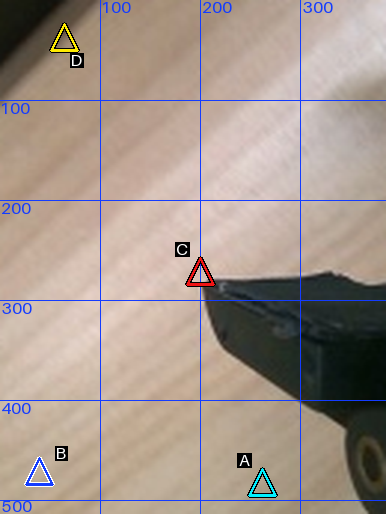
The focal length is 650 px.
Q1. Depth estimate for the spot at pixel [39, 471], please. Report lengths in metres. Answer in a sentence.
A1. The image puts the spot at pixel [39, 471] at a depth of 0.179 m.

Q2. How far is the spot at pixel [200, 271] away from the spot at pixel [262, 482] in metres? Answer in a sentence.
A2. Measured in 3D, the distance from the spot at pixel [200, 271] to the spot at pixel [262, 482] is 0.051 m.

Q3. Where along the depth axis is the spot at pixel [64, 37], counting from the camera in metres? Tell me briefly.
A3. The depth of the spot at pixel [64, 37] is 0.171 m.

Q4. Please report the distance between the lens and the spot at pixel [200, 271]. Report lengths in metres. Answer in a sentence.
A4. As far as I can tell, the spot at pixel [200, 271] is 0.159 m from the camera.

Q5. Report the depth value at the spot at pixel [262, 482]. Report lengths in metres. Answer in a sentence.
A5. The distance between the lens and the spot at pixel [262, 482] is 0.156 m.

